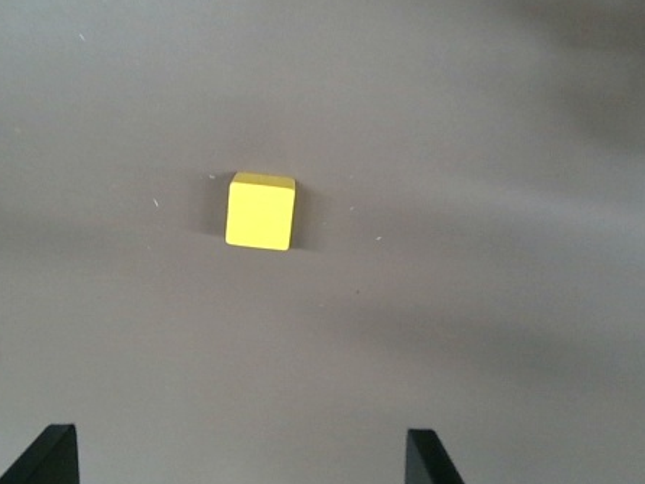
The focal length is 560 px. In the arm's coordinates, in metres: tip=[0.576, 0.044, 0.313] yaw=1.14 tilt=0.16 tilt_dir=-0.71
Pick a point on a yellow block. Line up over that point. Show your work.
Yellow block: at (259, 221)
Going straight down, the gripper lands at: (281, 223)
Gap right in the picture ≈ -0.017 m
Gap up in the picture ≈ 0.001 m
Picture right, in the arm's axes = (cos(yaw), sin(yaw)) = (cos(1.14), sin(1.14)) = (0.418, 0.909)
Picture up, in the arm's axes = (-sin(yaw), cos(yaw)) = (-0.909, 0.418)
Move = gap right * picture right + gap up * picture up = -0.017 * (0.418, 0.909) + 0.001 * (-0.909, 0.418) = (-0.008, -0.015) m
Target = tip + move = (0.576, 0.044) + (-0.008, -0.015) = (0.568, 0.029) m
Distance to move = sqrt((-0.008)^2 + (-0.015)^2) = 0.017 m
Lined up already (within 0.02 m)? 0.017 < 0.02, so yes
